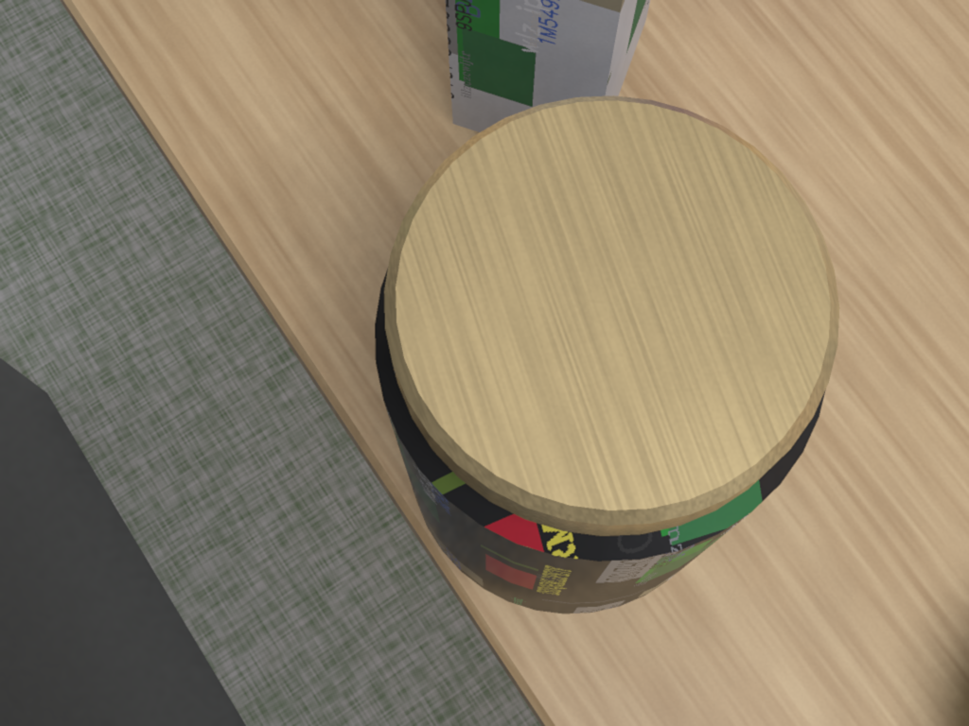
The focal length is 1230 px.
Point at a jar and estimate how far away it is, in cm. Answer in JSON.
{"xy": [601, 346], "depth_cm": 19.6}
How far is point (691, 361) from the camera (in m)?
0.20
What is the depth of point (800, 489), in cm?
31.8
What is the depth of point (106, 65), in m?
0.36
